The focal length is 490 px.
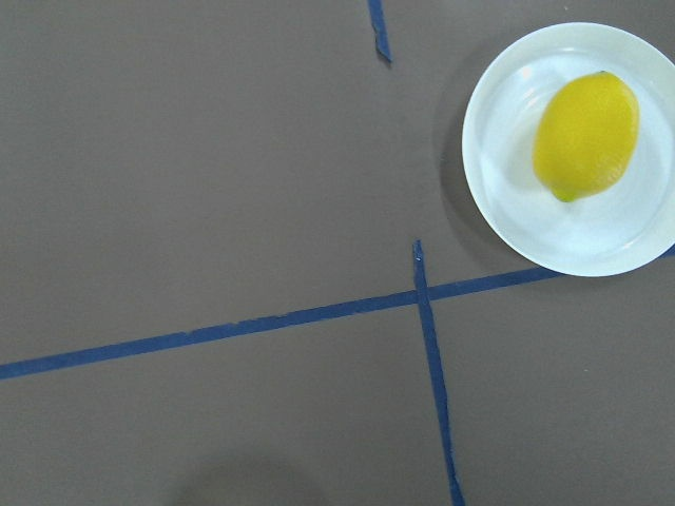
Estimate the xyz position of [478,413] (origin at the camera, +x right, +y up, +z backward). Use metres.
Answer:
(0.100, -0.112, -0.346)

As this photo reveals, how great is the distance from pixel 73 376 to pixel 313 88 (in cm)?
26.0

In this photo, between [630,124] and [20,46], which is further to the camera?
[20,46]

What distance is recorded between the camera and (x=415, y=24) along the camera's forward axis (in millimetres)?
360

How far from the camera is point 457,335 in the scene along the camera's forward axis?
1.144 ft

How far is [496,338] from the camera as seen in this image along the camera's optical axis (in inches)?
13.78

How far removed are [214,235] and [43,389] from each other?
15.4cm

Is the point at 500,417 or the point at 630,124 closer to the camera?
the point at 630,124

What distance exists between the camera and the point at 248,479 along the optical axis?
33.5 cm

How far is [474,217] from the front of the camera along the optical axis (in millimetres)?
354

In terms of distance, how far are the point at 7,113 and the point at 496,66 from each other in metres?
0.34

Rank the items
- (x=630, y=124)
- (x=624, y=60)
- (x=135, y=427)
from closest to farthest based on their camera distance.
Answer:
(x=630, y=124)
(x=135, y=427)
(x=624, y=60)

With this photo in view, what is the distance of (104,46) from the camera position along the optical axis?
0.34m

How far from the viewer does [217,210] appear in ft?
1.12

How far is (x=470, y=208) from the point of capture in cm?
35.5

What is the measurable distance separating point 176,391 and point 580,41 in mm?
381

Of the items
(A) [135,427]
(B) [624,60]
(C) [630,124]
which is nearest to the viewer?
(C) [630,124]

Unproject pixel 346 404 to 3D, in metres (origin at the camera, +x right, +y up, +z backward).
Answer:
(0.006, -0.104, -0.341)

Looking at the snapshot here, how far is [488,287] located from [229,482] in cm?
22.6

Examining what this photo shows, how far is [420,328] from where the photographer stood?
34.7cm

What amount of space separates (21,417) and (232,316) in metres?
0.15

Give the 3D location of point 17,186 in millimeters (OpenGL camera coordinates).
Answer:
(-219, 47, -334)
